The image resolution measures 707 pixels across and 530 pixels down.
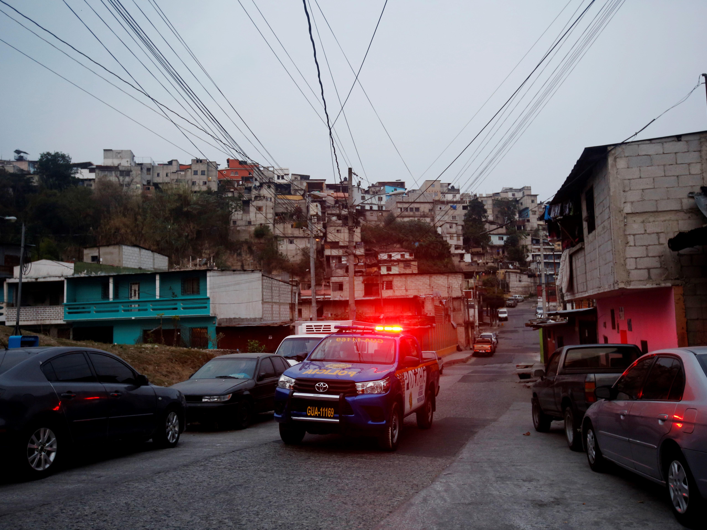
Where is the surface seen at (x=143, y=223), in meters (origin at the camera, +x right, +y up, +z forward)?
(-24.49, 4.87, 68.36)

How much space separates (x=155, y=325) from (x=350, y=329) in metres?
34.2

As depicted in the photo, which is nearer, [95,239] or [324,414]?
[324,414]

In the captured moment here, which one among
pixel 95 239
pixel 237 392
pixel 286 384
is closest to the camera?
pixel 286 384

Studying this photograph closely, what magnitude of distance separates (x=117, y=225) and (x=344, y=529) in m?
68.5

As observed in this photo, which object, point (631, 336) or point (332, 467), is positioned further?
point (631, 336)

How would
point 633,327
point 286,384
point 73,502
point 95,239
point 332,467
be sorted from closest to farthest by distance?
point 73,502
point 332,467
point 286,384
point 633,327
point 95,239

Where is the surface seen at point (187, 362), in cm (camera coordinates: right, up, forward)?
(-590, -347, 2078)

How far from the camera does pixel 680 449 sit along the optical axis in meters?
4.98

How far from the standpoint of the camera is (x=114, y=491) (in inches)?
237

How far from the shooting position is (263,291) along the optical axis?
1734 inches

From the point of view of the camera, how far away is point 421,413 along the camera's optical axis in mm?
11687

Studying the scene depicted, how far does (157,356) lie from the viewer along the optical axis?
19.8m

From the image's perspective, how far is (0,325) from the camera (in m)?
19.3

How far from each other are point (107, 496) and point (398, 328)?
8.07m

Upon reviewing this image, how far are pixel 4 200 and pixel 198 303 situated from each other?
137 ft

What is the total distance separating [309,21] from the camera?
11.9 m

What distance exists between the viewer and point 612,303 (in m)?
20.1

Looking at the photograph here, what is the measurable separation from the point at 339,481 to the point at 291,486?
62 centimetres

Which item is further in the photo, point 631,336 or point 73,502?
point 631,336

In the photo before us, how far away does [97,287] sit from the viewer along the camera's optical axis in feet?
144

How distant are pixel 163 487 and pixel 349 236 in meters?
21.4

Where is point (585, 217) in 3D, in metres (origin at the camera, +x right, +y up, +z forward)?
(7.30, 1.50, 18.30)
